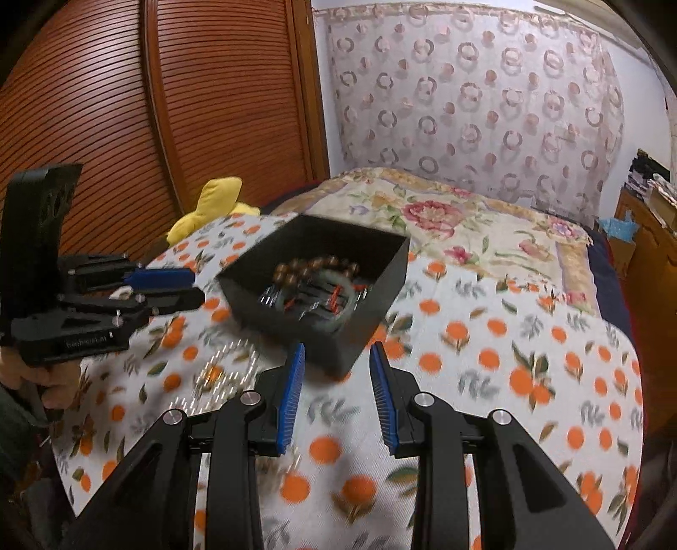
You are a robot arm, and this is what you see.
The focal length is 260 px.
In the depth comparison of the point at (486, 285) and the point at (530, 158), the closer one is the point at (486, 285).
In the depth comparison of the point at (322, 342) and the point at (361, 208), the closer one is the point at (322, 342).
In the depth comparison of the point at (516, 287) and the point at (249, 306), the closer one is the point at (249, 306).
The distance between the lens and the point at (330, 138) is 2.02 meters.
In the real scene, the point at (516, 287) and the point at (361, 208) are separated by 0.86 meters, point to point.
